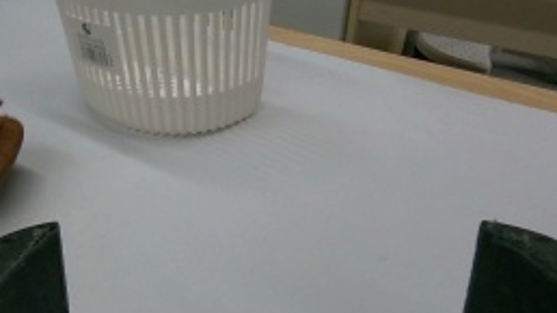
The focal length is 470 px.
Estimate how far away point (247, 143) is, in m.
0.316
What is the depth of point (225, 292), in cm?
21.4
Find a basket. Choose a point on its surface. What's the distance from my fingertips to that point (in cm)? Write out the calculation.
Where the fingertips would meet: at (262, 240), depth ~ 11.2 cm
Basket: at (162, 42), depth ~ 27.6 cm
Forward = object depth - fingertip depth = 27.6 - 11.2 = 16.4 cm
Right of the fingertips ~ -4.6 cm
Down from the fingertips ~ -10.7 cm
Total distance = sqrt(forward**2 + right**2 + down**2) = sqrt(16.4**2 + (-4.6)**2 + (-10.7)**2) = 20.1 cm
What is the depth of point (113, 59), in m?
0.292
